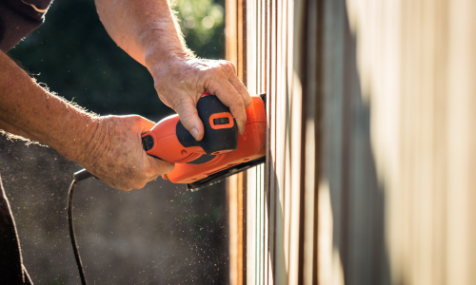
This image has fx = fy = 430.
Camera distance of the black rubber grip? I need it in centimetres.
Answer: 59.8 cm.
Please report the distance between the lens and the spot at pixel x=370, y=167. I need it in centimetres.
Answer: 35.6 cm.
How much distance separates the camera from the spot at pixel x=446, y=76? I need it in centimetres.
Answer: 29.4 cm.
